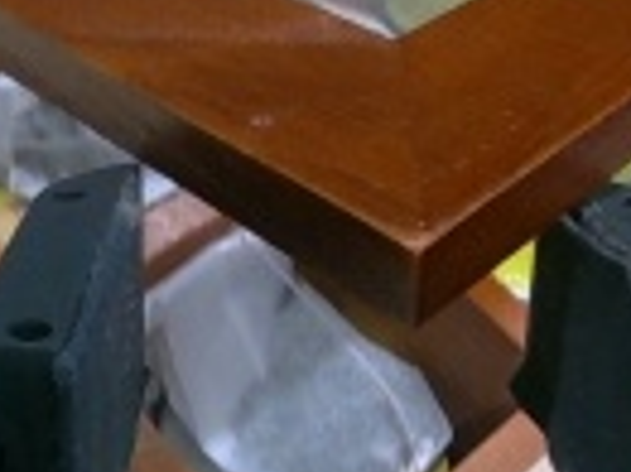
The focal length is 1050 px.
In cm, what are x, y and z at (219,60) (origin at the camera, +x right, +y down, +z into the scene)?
(-0.9, -1.6, 9.6)

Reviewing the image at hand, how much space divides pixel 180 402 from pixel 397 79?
0.085 m

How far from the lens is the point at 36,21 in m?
0.102

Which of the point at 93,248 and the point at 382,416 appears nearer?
the point at 93,248

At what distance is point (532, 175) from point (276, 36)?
30 mm

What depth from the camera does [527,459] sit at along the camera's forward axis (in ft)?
0.520

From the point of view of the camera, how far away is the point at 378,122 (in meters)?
0.088

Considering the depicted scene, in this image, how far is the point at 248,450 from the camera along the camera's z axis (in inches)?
6.55

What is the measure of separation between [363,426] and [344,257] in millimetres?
95

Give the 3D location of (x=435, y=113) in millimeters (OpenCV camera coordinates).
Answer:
(10, -11, 90)

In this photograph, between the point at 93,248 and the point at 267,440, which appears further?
the point at 267,440

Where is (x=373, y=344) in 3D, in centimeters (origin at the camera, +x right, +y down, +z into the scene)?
(1.0, 1.8, 18.0)

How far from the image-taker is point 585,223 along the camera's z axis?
92 mm

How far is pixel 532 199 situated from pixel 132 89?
36 millimetres

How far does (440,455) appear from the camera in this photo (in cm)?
17.8

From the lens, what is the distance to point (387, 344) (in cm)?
18.2

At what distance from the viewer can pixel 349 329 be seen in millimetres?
178

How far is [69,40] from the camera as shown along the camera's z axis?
0.098m

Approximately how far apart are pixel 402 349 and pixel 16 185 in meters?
0.073

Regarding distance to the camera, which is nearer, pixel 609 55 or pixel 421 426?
pixel 609 55
